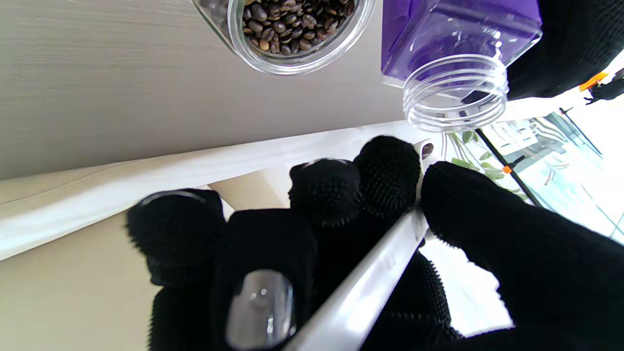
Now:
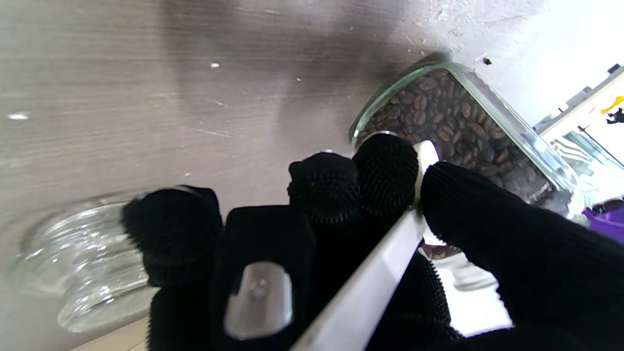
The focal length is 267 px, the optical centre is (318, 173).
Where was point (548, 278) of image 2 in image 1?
on the gripper
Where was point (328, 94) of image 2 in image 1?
out of view
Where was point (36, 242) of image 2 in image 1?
out of view
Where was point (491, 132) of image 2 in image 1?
out of view
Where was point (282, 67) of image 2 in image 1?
out of view
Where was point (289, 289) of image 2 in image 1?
on the gripper
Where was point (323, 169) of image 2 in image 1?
on the gripper
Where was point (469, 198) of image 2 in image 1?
on the gripper
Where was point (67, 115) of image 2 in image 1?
out of view
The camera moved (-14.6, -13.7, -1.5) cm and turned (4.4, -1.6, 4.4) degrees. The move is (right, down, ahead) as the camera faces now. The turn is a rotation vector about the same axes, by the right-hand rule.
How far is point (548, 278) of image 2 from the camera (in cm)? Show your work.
In image 1: it moves with the camera, so can't triangulate
Estimated depth: about 5.5 cm
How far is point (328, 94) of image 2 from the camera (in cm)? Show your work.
In image 1: out of view, so can't triangulate
Estimated depth: about 16.8 cm
